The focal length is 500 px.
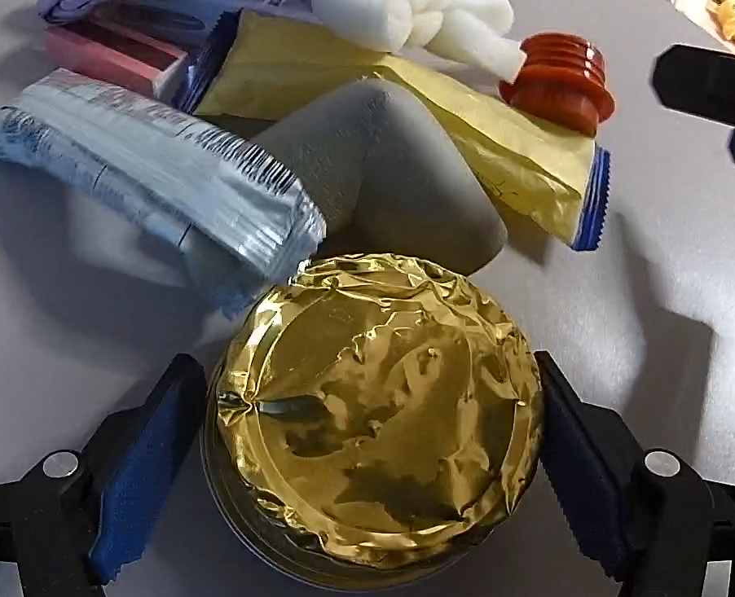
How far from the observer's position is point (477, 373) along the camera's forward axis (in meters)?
0.096

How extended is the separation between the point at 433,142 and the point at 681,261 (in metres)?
0.126

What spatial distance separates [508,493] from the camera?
0.291ft

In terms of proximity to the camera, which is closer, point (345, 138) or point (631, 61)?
point (345, 138)

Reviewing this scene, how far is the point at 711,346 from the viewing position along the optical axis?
0.158m

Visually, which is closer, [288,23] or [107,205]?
[107,205]

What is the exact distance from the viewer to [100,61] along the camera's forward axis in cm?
14.1

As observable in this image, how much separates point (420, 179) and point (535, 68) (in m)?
0.076

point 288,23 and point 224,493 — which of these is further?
point 288,23

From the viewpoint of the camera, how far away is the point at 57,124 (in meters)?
0.111

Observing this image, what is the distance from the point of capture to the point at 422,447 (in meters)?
0.090

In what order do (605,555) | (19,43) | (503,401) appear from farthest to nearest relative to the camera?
(19,43), (503,401), (605,555)

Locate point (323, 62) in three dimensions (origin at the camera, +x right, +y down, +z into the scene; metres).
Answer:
(-0.012, -0.066, 0.129)

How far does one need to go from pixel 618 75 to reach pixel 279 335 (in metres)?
0.235

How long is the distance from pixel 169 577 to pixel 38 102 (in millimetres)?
130

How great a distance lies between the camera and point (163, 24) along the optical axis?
15.3cm

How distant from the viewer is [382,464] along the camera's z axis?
8.8 cm

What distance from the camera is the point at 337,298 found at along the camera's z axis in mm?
100

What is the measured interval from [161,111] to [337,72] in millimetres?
50

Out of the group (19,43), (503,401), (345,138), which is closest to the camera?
(503,401)

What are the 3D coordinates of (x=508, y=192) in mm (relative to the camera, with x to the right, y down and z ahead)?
(44, -32, 149)

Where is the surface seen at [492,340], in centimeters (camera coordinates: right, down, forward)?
(2.5, 0.9, 10.0)
